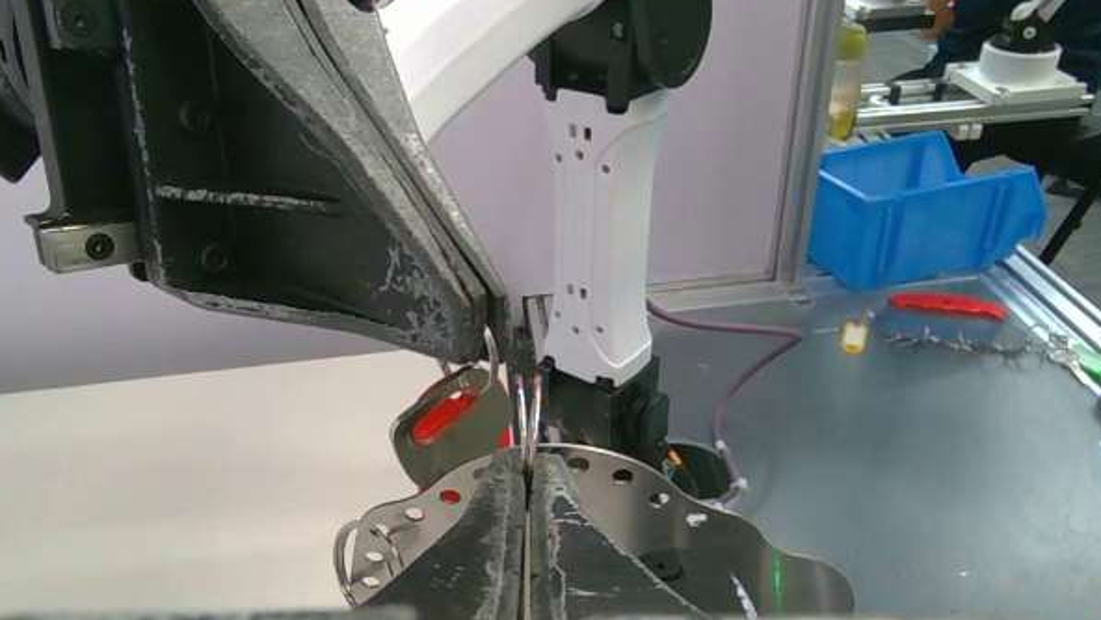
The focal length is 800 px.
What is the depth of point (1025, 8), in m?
1.136
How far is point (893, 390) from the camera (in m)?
0.753
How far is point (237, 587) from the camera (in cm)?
62.2
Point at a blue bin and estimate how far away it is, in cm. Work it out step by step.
Pixel: (936, 202)
Opposite edges: (811, 225), (1041, 187)
Apparent span = sqrt((1041 - 811)^2 + (225 - 187)^2) = 233 px
True span ≈ 24.1 cm
Distance from the camera = focal length * true span / apparent span = 800 * 24.1 / 233 = 82.7 cm
